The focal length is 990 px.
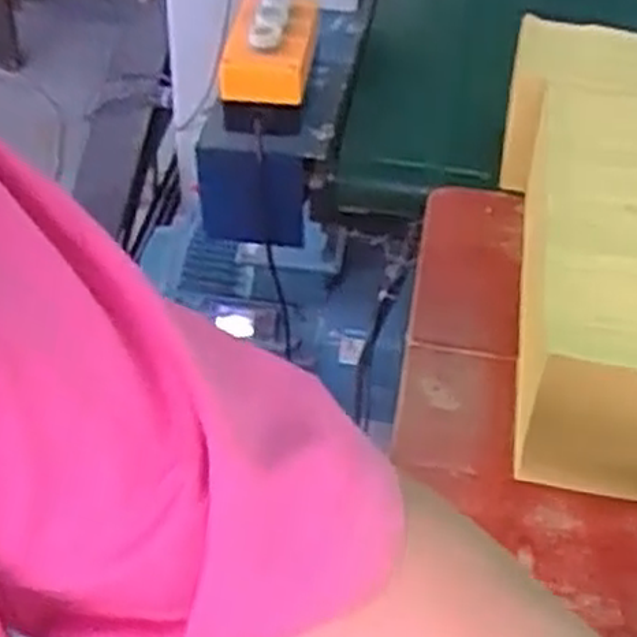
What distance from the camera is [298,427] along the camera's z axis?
29.7 centimetres

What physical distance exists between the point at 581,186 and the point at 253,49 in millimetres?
312

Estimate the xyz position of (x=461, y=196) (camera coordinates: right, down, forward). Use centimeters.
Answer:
(12.7, -10.7, 88.9)

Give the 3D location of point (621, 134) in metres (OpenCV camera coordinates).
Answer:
(0.233, -0.140, 0.773)

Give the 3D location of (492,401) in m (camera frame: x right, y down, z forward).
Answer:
(0.133, 0.064, 0.751)

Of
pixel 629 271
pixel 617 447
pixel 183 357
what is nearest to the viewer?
pixel 183 357

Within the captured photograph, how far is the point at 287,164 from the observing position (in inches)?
34.77

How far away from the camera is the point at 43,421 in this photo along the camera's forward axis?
0.24m

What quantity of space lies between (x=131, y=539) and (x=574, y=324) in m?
0.42

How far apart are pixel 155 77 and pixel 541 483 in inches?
46.30

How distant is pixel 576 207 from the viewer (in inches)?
27.53

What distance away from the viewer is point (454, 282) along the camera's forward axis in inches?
31.88

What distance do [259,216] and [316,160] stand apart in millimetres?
80

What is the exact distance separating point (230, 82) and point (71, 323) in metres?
0.64

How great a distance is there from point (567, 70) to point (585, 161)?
0.389ft

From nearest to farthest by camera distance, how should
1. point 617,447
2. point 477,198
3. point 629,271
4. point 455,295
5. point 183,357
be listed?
point 183,357 < point 617,447 < point 629,271 < point 455,295 < point 477,198

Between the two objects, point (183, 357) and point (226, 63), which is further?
point (226, 63)

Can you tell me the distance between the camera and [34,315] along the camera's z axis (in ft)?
0.78

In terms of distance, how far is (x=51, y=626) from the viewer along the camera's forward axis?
12.32 inches

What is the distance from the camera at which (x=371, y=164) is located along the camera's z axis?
927mm

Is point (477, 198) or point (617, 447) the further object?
point (477, 198)

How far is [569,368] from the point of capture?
0.57m
